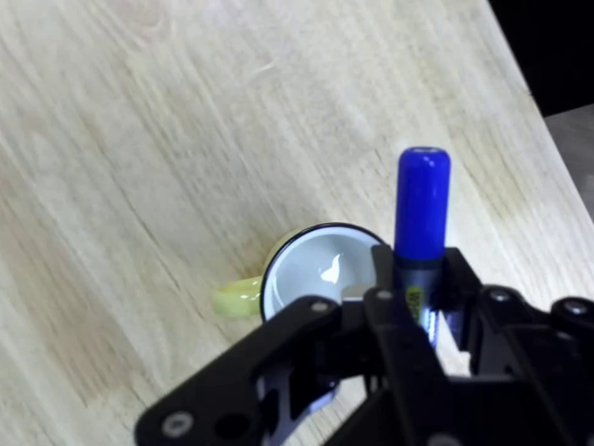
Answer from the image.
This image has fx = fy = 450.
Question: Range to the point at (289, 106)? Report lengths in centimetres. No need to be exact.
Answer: approx. 36 centimetres

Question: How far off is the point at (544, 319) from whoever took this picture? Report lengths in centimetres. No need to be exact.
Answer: approx. 12 centimetres

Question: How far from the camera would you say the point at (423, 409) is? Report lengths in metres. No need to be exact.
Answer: approx. 0.08 metres

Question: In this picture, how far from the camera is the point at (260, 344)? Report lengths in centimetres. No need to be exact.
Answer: approx. 11 centimetres

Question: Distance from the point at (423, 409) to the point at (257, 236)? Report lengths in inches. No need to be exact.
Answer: approx. 12 inches

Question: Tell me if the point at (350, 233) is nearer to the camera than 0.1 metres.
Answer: no

